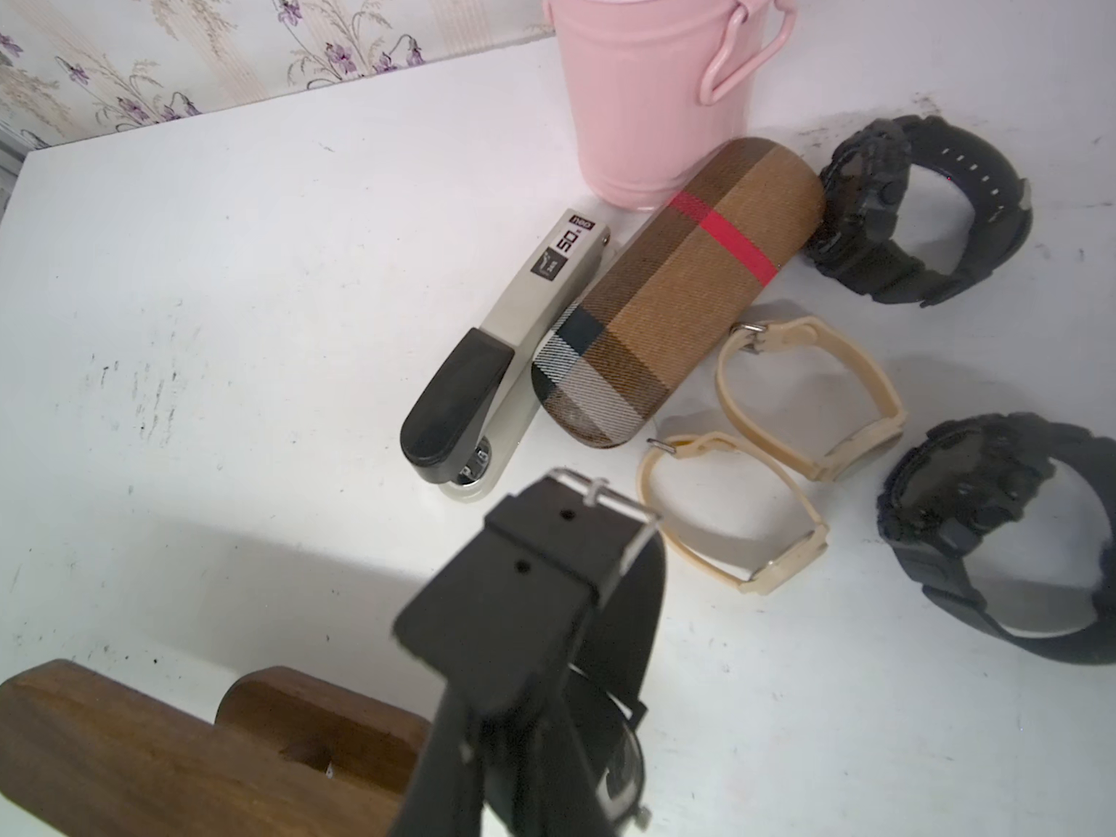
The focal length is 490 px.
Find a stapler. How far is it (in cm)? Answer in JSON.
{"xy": [468, 421], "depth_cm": 21.0}
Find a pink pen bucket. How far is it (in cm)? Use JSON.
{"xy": [666, 54], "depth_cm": 18.8}
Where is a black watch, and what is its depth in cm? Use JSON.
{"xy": [855, 253], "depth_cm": 20.5}
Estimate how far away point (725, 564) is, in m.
0.217
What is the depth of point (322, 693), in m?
0.243
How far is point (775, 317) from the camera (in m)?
0.238
